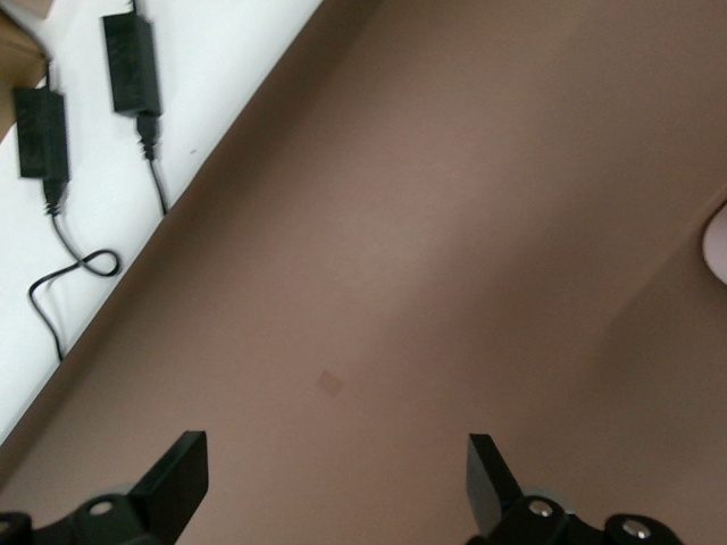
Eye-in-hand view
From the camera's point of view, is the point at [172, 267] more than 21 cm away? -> yep
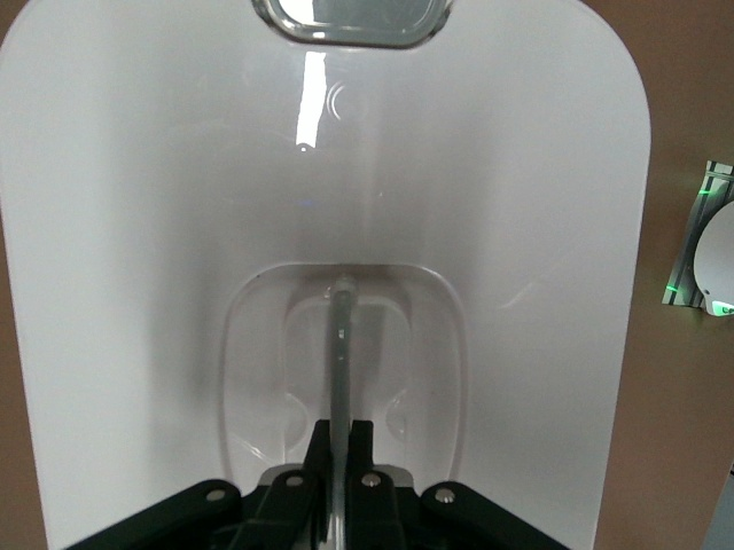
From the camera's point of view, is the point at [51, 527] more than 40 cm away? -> nope
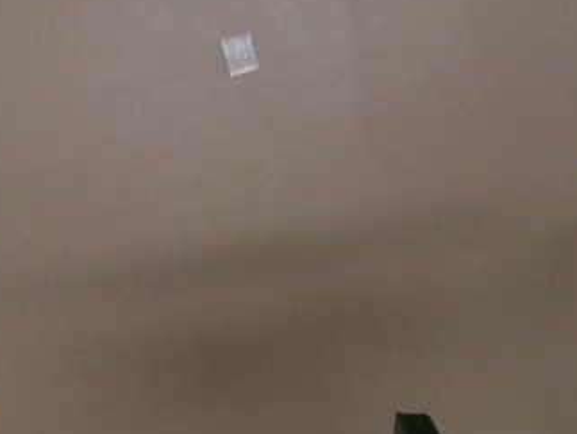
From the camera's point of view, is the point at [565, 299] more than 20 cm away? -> yep
